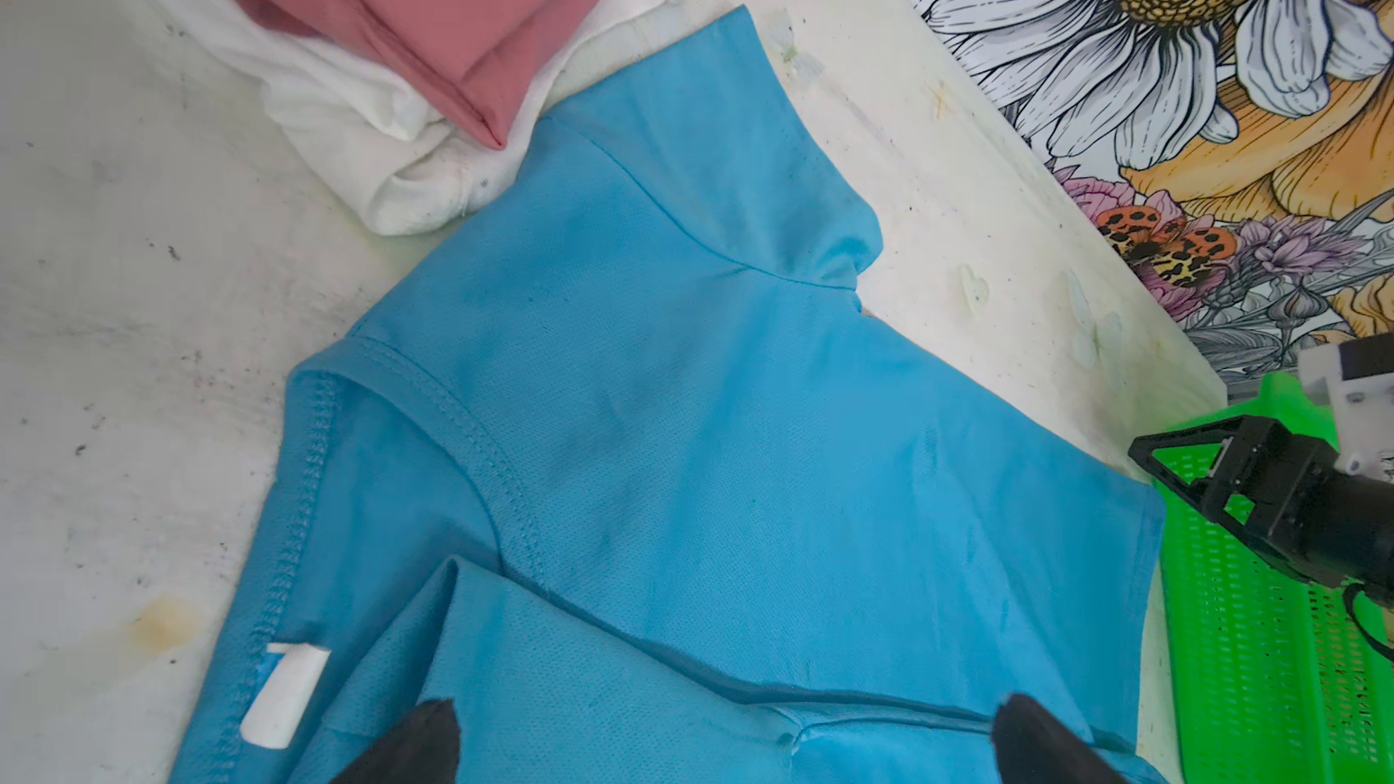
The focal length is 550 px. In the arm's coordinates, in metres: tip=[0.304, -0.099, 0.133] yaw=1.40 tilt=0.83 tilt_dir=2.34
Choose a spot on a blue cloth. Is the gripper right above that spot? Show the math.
Blue cloth: pixel (647, 509)
Spot straight below the gripper: (549, 628)
Gap right in the picture ≈ 0.040 m
Gap up in the picture ≈ 0.039 m
Picture right, in the arm's axes = (cos(yaw), sin(yaw)) = (cos(1.40), sin(1.40)) = (0.170, 0.985)
Picture up, in the arm's axes = (-sin(yaw), cos(yaw)) = (-0.985, 0.170)
Move = gap right · picture right + gap up · picture up = 0.040 · (0.170, 0.985) + 0.039 · (-0.985, 0.170) = (-0.032, 0.046) m
Goal = tip + move = (0.304, -0.099) + (-0.032, 0.046) = (0.272, -0.053) m
Distance to move = √((-0.032)² + 0.046²) = 0.056 m
Lined up (within 0.02 m)? 0.056 ≥ 0.02, so no
